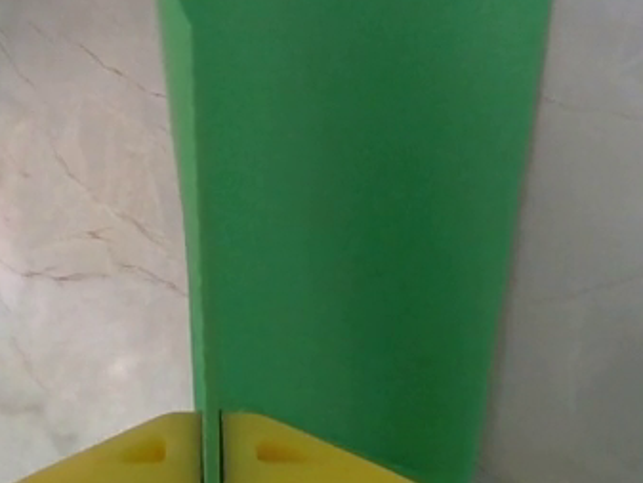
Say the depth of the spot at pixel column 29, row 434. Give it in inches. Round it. 6 inches
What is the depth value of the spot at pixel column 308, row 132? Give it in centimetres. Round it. 13 centimetres
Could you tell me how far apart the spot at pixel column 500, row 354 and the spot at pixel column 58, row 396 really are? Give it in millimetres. 84 millimetres
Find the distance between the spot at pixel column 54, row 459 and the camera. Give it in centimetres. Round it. 14 centimetres
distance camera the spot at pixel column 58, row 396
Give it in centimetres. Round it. 15 centimetres
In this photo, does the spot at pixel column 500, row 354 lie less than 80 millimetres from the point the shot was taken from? No
